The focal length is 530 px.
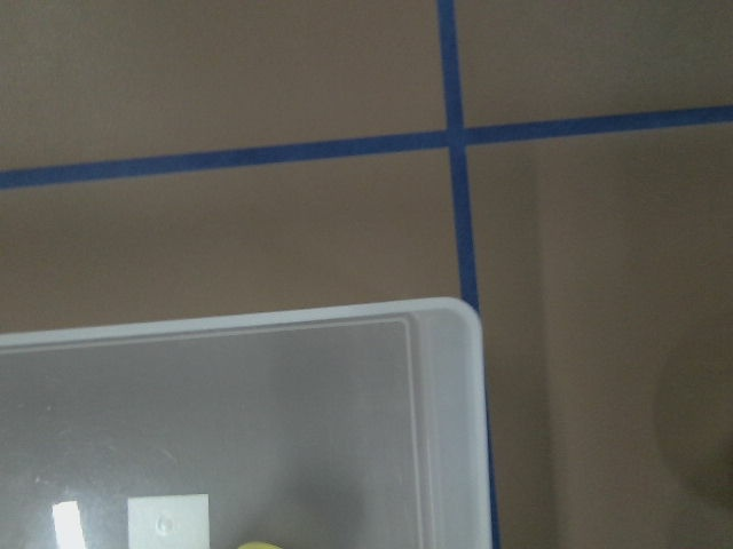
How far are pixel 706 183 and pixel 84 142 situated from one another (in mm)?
356

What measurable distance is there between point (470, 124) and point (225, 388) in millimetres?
204

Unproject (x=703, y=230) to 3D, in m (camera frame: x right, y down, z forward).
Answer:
(0.197, -0.028, 0.311)

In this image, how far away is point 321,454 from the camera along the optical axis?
30.1 cm

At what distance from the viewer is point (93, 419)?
0.295 meters

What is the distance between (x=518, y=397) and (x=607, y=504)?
0.272 feet

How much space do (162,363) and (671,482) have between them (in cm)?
30.2

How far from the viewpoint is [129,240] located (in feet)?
0.972

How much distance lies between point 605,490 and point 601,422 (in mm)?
40

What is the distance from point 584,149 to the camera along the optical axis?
0.307 meters

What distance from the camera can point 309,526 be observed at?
301mm

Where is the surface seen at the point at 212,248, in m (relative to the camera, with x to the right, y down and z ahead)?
(-0.087, -0.016, 0.298)

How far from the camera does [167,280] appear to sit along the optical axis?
297 mm

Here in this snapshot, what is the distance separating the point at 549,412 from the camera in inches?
12.12

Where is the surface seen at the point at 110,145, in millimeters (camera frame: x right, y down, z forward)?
(-142, -73, 295)

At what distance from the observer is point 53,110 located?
11.54 inches

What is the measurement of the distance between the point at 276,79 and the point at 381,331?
154 mm

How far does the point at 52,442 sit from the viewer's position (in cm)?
29.5
